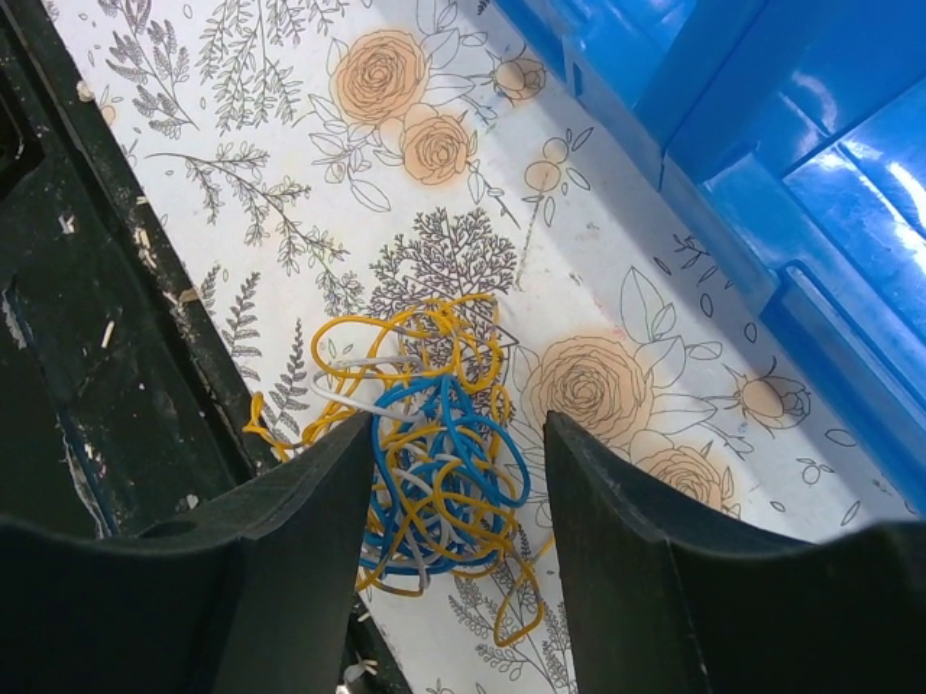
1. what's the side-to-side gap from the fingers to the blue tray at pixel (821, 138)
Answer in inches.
Close to 4.3 inches right.
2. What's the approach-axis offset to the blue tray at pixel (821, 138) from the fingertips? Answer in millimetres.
80 millimetres along the approach axis.
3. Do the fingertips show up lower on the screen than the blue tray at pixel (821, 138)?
Yes.
